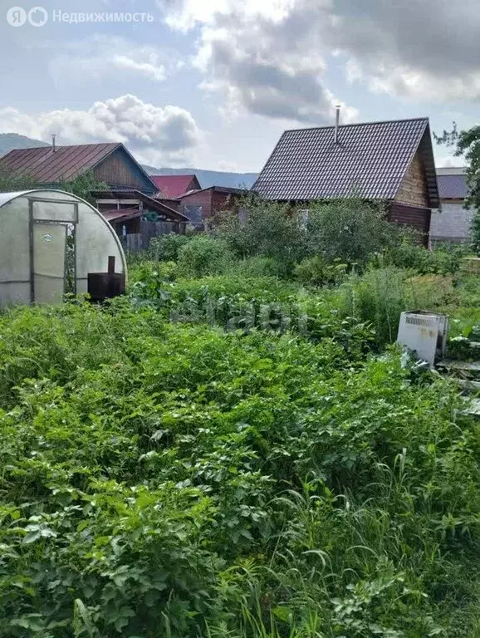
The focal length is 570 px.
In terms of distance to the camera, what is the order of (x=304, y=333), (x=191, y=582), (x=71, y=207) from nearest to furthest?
(x=191, y=582) < (x=304, y=333) < (x=71, y=207)

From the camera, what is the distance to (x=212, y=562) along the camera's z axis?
8.29 feet

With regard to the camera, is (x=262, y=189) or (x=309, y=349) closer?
(x=309, y=349)

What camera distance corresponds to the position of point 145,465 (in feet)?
11.0

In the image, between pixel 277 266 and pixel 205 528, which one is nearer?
pixel 205 528

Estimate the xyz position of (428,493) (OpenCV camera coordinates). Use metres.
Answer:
(1.14, 1.05, 3.43)

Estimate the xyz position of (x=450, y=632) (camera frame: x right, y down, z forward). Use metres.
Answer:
(0.96, 1.44, 2.60)

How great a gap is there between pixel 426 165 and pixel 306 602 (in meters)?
24.0

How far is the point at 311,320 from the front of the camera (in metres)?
7.01

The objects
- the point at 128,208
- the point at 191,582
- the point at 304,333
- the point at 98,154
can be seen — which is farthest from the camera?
the point at 98,154

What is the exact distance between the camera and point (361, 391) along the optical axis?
4.05m

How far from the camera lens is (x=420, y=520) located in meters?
3.29

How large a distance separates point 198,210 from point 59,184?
6.99 m

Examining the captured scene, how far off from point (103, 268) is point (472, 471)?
802 centimetres

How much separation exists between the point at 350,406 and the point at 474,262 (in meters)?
9.35

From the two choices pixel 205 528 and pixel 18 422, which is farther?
pixel 18 422

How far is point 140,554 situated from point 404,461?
77.2 inches

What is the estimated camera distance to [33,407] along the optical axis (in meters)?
4.04

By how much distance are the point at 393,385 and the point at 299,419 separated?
1039mm

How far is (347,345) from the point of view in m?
6.45

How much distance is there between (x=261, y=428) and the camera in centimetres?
360

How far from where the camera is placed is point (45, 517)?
257 cm

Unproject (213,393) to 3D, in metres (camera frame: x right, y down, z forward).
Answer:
(-0.20, 0.56, 4.29)
